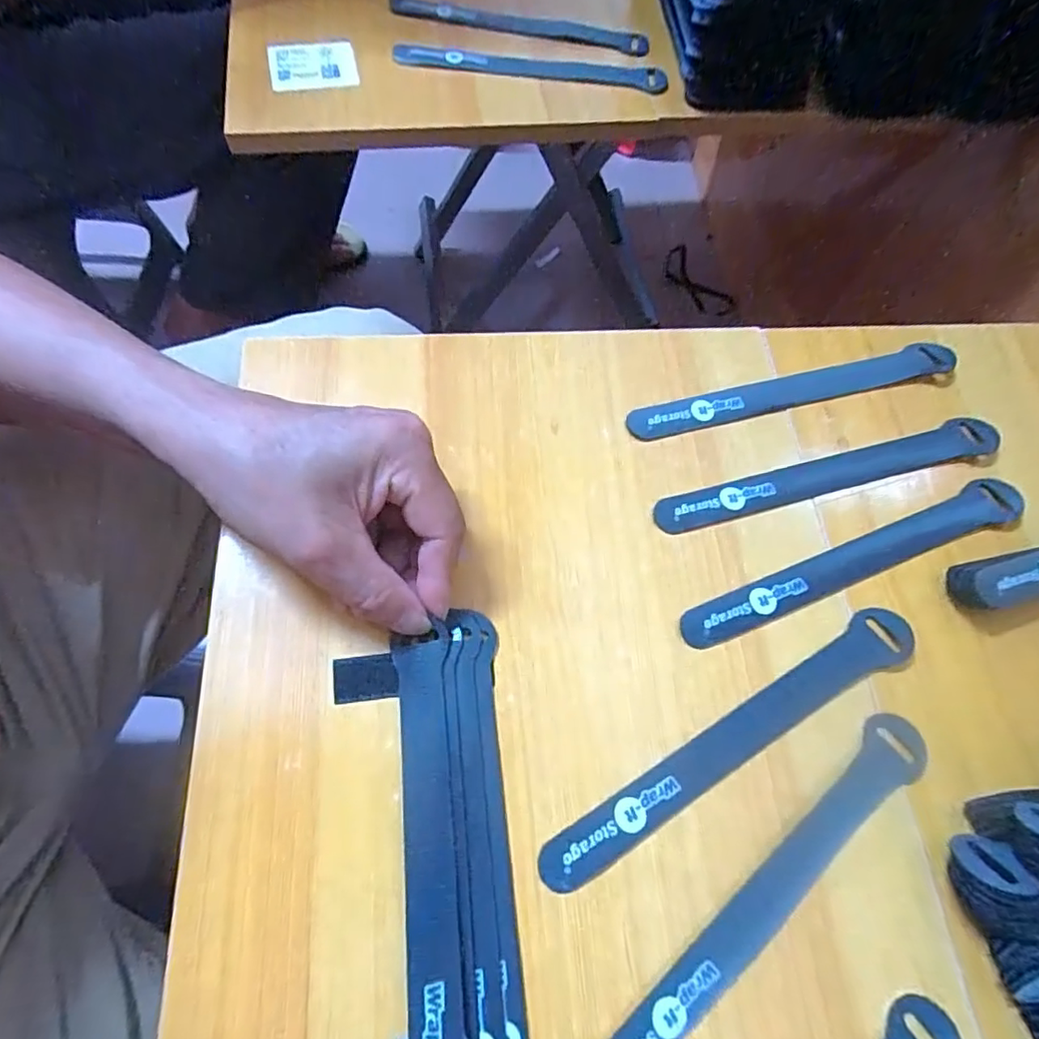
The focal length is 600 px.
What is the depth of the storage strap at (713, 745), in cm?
26.2
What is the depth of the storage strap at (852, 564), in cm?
29.8
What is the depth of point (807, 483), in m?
0.32
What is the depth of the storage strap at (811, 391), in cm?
33.9
